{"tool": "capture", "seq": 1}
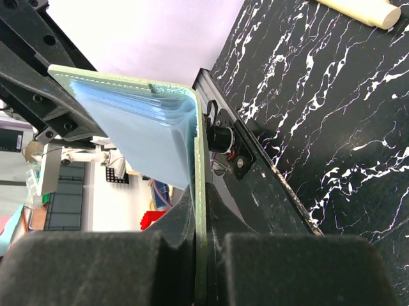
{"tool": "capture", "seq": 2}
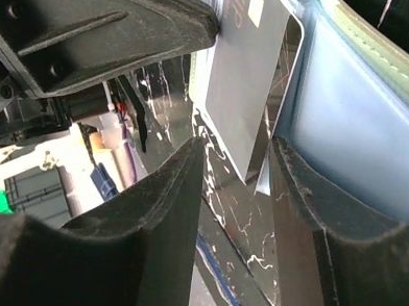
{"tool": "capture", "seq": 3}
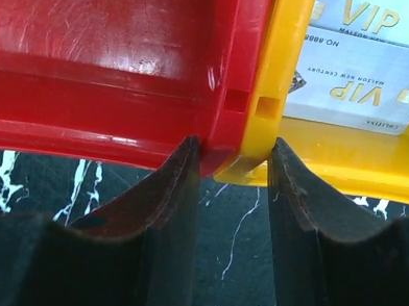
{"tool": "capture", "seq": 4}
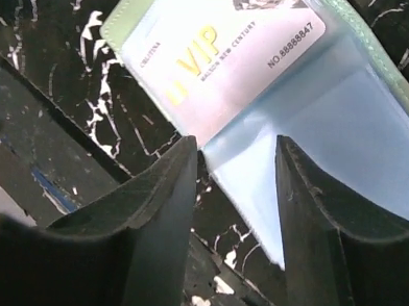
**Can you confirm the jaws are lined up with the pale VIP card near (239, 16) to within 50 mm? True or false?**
True.

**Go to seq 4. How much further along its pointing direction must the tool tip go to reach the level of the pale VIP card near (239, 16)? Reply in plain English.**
In the gripper's forward direction, the gap from the tips to the pale VIP card near (239, 16) measures 48 mm.

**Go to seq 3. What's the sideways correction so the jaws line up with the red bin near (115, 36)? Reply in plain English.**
The lateral shift required before the jaws line up with the red bin near (115, 36) is 57 mm left.

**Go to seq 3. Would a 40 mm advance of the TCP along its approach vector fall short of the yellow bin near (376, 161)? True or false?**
False.

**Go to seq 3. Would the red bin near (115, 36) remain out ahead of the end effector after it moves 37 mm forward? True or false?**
True.

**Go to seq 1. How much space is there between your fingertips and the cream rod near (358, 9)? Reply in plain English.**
The gap between the jaw tips and the cream rod near (358, 9) is about 354 mm.

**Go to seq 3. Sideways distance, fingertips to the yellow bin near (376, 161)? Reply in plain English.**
The TCP must translate sideways to align with the yellow bin near (376, 161), by 69 mm right.

